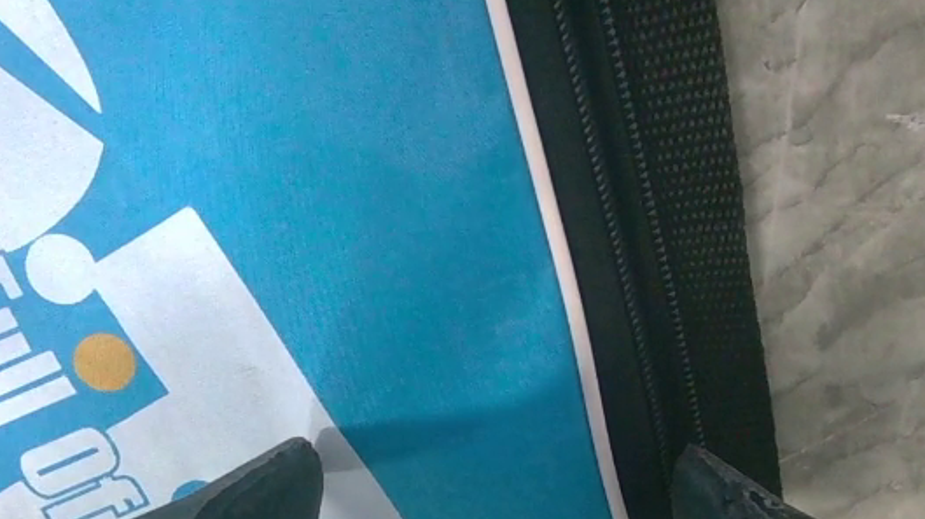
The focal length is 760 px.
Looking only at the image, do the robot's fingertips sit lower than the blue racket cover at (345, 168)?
Yes.
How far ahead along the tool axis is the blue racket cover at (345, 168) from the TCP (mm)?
Looks like 31 millimetres.
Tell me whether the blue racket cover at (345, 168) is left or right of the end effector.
Left for the blue racket cover at (345, 168).
